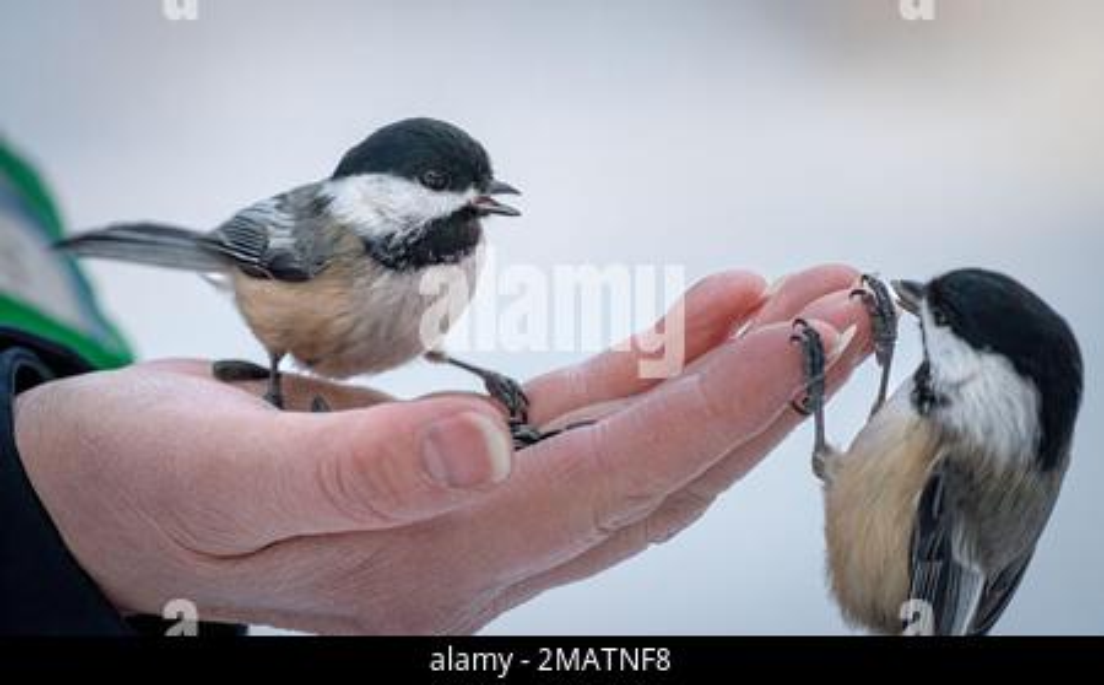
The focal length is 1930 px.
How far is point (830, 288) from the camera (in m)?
0.43
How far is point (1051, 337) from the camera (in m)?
0.42
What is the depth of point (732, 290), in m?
0.45
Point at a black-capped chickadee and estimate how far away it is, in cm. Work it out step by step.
Location: (344, 256)
Opposite edges: (60, 246), (516, 212)
Span in the image = sqrt((516 - 60)^2 + (246 - 212)^2) = 457 px
Real span: about 10.5 cm
Depth = focal length * real span / span in the image = 1930 * 10.5 / 457 = 44.3 cm
